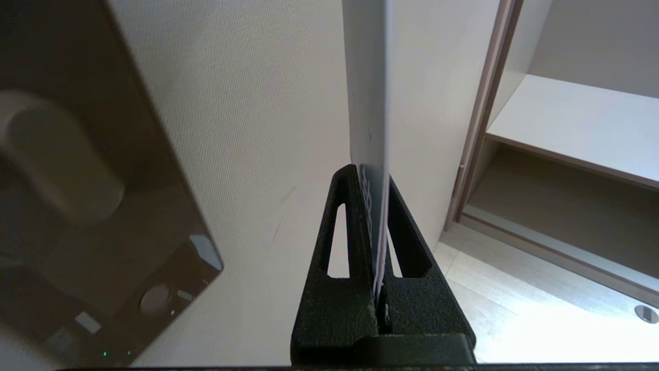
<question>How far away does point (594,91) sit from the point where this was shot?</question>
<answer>107.4 centimetres</answer>
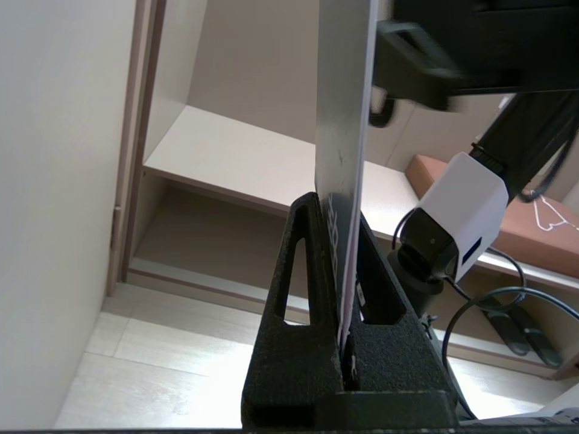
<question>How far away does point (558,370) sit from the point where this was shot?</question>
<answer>132.3 centimetres</answer>
